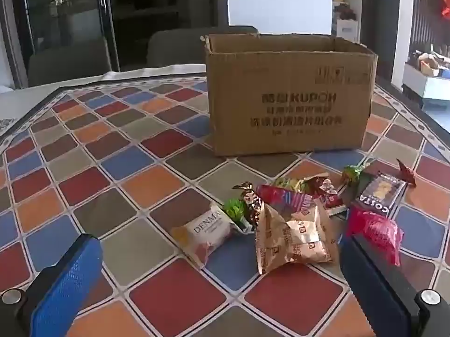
* **the white packet at (203, 234) depth value:** 10.4 inches
* **length estimate for the white packet at (203, 234):** 2.2 inches
* **the white packet at (203, 234) span across:** 1.4 inches
* **camera proximity the pink packet at (376, 234) vs the open cardboard box:** the pink packet
* **the gold packet at (294, 234) distance from viewpoint:** 9.4 inches
* **distance camera to the purple Costa biscuit pack:** 11.6 inches
